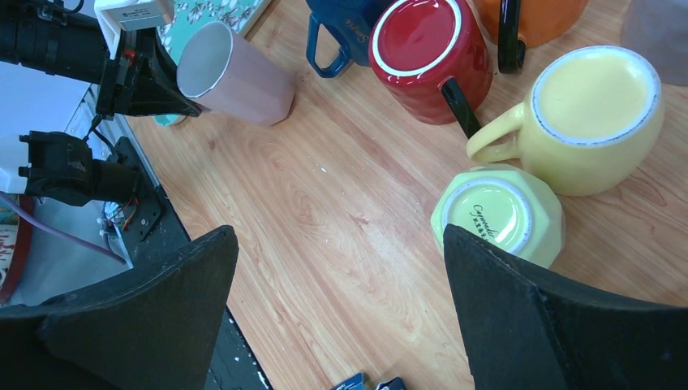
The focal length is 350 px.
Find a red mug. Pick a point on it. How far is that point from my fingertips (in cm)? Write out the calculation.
Where the fingertips would meet: at (326, 235), depth: about 14.9 cm
Red mug: at (431, 64), depth: about 25.1 cm
Ahead = object depth - fingertip depth = 25.1 - 14.9 = 10.2 cm
Right of the fingertips: about 7.1 cm
Down from the fingertips: about -11.1 cm
Distance = sqrt(ahead^2 + right^2 + down^2) = sqrt(10.2^2 + 7.1^2 + (-11.1)^2) = 16.7 cm
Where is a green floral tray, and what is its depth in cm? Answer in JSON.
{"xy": [178, 34], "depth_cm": 57.1}
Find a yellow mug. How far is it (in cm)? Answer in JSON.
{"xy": [586, 121], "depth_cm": 18.4}
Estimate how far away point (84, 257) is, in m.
0.624
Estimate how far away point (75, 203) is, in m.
0.491
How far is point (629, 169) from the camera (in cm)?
21.1
